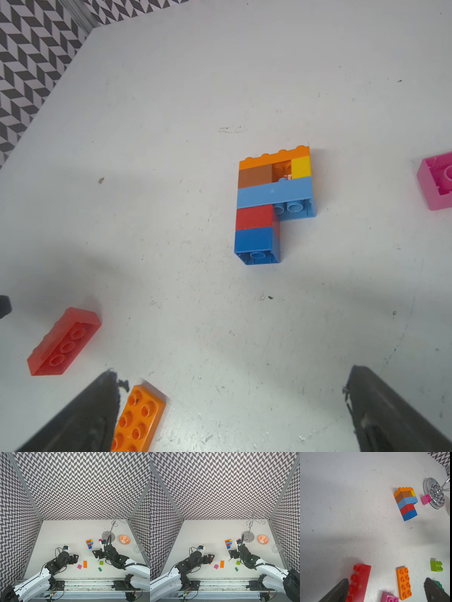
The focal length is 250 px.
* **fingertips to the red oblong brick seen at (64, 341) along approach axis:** 4.5 inches
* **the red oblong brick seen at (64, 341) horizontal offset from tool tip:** Left: 6.1 inches
